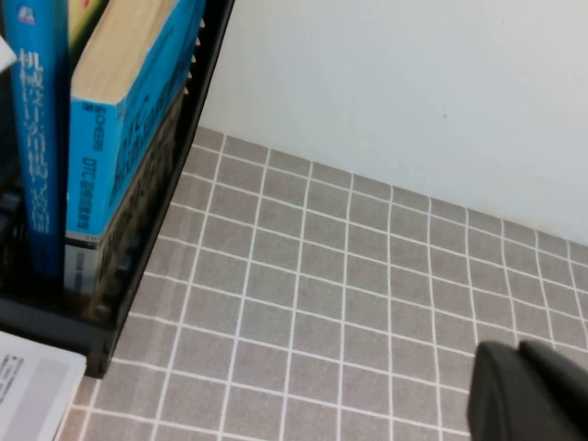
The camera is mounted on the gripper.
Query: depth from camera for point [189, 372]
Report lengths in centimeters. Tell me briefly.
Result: 43.8 centimetres.
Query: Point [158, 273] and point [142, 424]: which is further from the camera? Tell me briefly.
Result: I think point [158, 273].
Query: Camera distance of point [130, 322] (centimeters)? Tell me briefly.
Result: About 44.2 centimetres from the camera.
